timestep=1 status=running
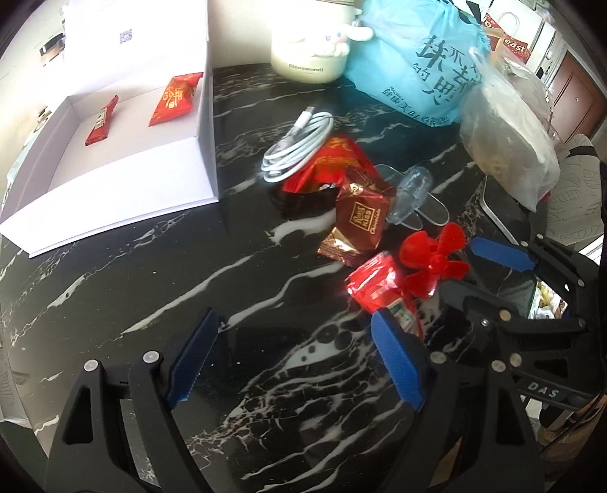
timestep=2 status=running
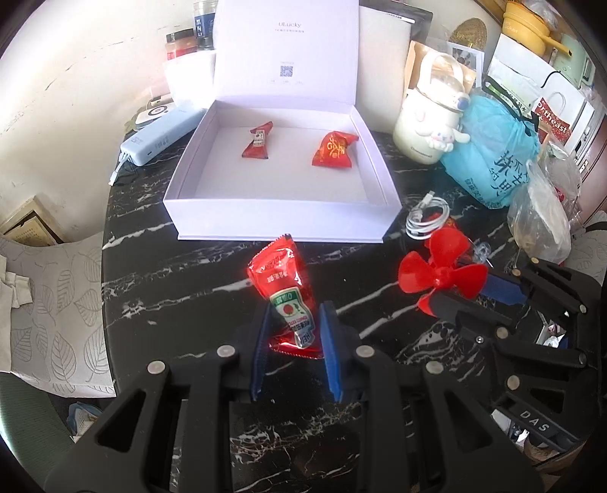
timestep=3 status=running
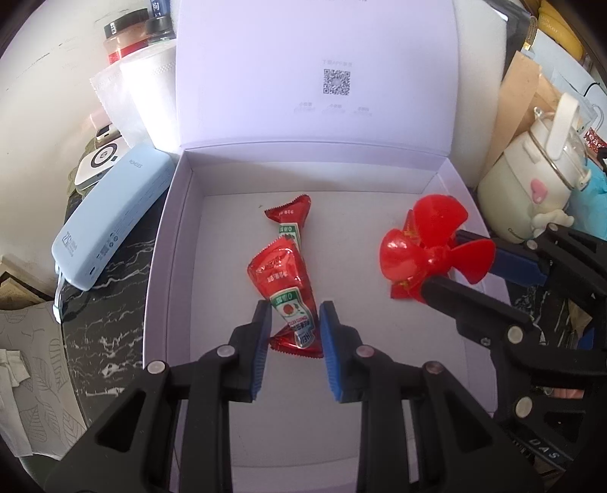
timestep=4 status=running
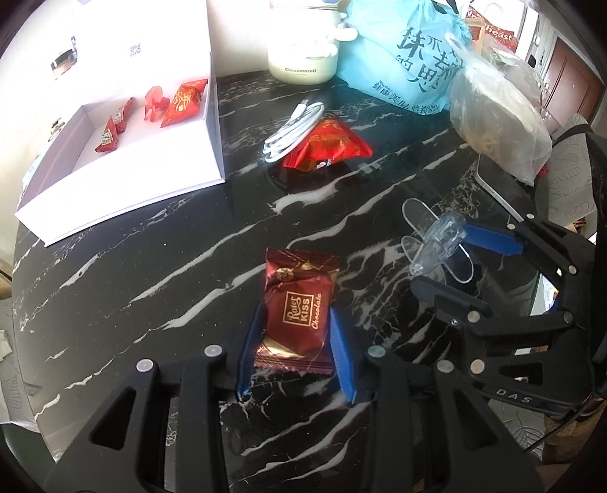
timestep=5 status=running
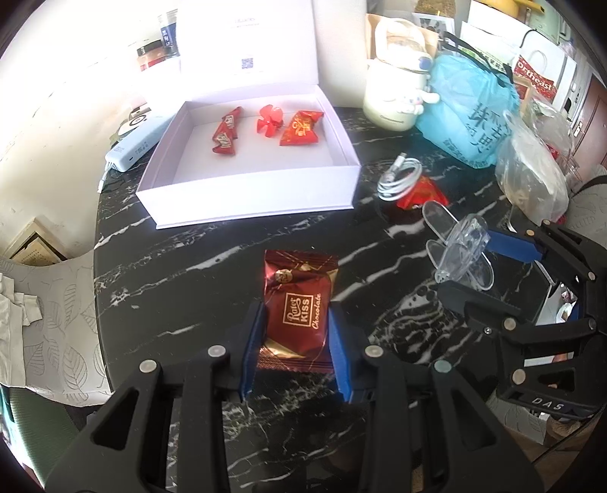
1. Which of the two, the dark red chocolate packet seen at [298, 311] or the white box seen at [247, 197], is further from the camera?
The white box.
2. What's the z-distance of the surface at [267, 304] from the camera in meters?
0.120 m.
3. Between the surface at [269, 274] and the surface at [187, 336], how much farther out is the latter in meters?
0.052 m.
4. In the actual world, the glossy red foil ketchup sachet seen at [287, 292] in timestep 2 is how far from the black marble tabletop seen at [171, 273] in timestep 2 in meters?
0.151 m.
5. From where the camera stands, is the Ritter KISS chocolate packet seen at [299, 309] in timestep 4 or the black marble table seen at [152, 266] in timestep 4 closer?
The Ritter KISS chocolate packet.
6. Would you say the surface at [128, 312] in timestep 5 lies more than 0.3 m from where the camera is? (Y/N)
N.
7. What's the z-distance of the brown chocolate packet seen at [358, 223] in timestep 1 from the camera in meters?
0.146 m.
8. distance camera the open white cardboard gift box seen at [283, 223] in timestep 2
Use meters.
0.218 m.
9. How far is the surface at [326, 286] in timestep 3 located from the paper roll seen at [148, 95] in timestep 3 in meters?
0.206 m.
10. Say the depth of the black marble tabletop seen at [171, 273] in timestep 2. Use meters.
0.209 m.
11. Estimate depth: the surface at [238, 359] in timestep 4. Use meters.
0.075 m.
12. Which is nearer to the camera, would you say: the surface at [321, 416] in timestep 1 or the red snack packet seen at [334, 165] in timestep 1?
The surface at [321, 416] in timestep 1.
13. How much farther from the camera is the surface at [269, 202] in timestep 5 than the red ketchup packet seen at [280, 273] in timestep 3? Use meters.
0.104 m.
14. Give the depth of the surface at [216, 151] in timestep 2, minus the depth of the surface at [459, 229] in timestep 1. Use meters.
0.187 m.
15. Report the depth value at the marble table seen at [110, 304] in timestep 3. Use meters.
0.146 m.
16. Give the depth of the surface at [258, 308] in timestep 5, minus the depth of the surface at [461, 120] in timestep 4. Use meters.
-0.107 m.
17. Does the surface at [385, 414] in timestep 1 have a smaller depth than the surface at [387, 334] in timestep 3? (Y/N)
Y.
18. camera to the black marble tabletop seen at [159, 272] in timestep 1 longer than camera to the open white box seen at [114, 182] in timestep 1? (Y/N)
Y.
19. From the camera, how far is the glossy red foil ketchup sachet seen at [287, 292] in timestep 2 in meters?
0.119 m.
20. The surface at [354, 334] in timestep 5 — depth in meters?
0.091 m.
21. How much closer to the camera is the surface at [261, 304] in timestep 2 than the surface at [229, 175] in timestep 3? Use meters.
0.061 m.
